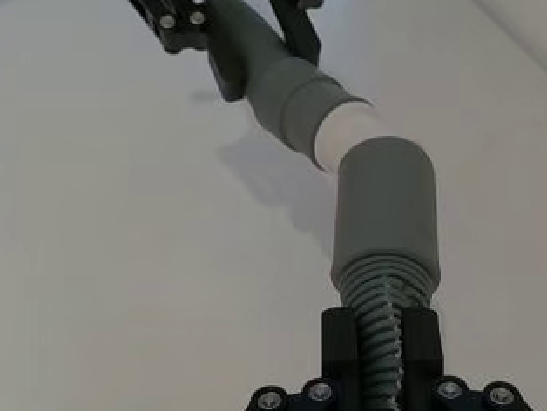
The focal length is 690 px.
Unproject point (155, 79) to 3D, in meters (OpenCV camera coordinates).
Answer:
(-0.086, -0.093, 0.525)

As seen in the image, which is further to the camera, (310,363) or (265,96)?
(310,363)

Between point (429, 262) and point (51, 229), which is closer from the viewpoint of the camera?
point (429, 262)

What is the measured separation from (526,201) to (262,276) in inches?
7.93

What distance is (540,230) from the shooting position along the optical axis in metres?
0.430

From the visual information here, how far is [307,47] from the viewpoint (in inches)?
9.42

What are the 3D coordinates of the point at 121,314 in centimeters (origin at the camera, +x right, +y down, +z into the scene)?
(-7.5, 5.4, 34.8)

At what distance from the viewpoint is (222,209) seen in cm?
41.4

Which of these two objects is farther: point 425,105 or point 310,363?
point 425,105

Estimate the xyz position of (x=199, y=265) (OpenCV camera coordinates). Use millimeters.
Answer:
(-39, 33, 376)

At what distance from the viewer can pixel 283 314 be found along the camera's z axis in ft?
1.149

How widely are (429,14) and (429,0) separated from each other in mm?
35

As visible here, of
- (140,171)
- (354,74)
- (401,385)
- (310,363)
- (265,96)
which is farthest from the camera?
(354,74)

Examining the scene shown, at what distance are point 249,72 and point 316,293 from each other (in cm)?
15.8

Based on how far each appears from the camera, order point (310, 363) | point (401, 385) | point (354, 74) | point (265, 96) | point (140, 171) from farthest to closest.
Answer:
1. point (354, 74)
2. point (140, 171)
3. point (310, 363)
4. point (265, 96)
5. point (401, 385)

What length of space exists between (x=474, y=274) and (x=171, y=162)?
202mm

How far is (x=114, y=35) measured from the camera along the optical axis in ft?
1.879

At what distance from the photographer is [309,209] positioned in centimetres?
41.7

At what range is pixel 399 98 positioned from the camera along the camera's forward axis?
564 mm

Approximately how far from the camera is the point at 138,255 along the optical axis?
15.02 inches

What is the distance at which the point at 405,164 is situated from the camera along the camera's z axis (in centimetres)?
18.6

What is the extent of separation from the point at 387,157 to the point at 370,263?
3.3 cm

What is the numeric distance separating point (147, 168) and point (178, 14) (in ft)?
0.702
